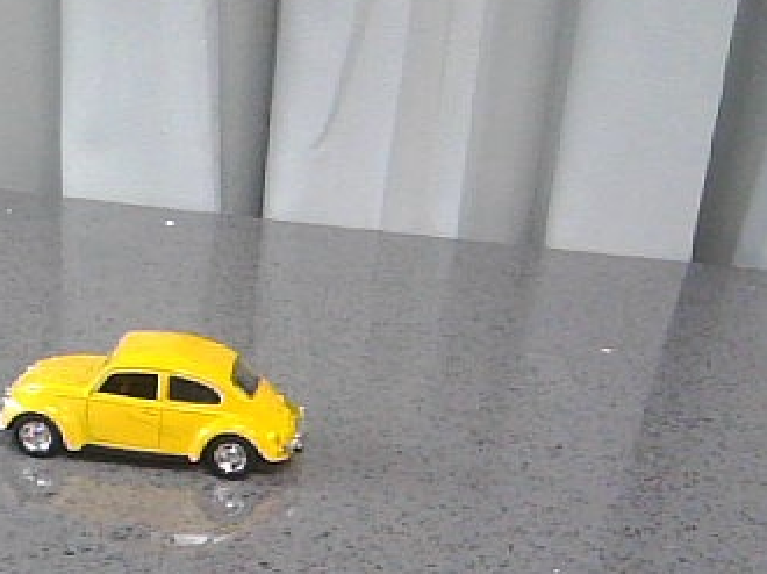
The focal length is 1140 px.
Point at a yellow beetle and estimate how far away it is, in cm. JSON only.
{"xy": [175, 391], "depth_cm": 39.9}
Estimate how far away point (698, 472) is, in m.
0.45
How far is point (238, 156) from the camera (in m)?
0.74
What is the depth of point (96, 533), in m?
0.36
